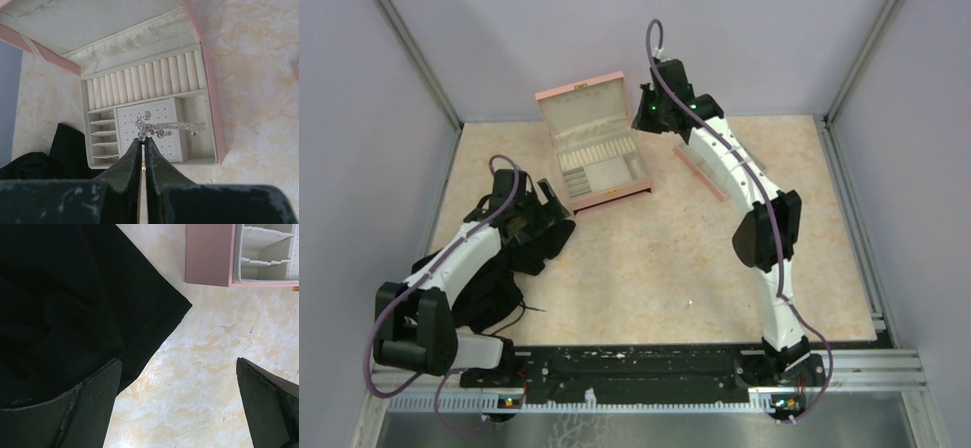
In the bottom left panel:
| the black cloth at <61, 303> camera depth | 147mm |
| left or right the black cloth at <61, 303> | left |
